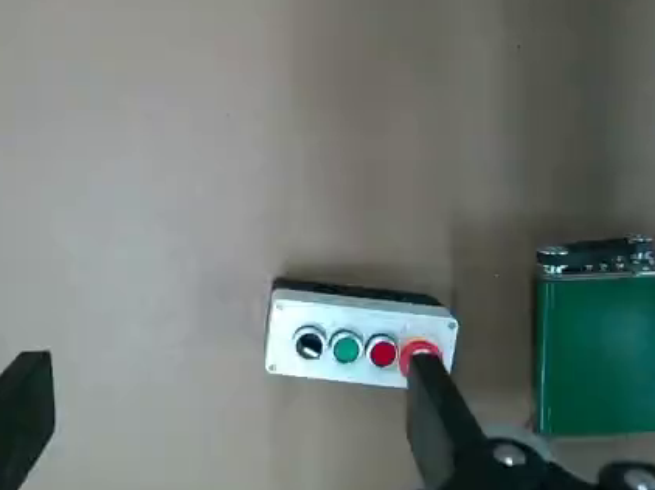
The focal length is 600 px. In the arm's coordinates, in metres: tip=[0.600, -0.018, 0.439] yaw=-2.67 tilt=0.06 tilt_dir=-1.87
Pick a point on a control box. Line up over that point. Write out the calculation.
Control box: pixel (362, 332)
Going straight down, the gripper lands at: (246, 183)
Offset right in the image ~ 0.105 m
Offset up in the image ~ -0.131 m
Image right, in the arm's axes = (cos(yaw), sin(yaw)) = (cos(-2.67), sin(-2.67)) = (-0.891, -0.454)
Image up, in the arm's axes = (-sin(yaw), cos(yaw)) = (0.454, -0.891)
Move = offset right * image right + offset up * image up = 0.105 * (-0.891, -0.454) + (-0.131) * (0.454, -0.891) = (-0.153, 0.069) m
New position = tip + move = (0.600, -0.018) + (-0.153, 0.069) = (0.447, 0.051) m
Distance to move = sqrt((-0.153)**2 + 0.069**2) = 0.168 m
Lined up already (within 0.02 m)? 0.168 >= 0.02, so no
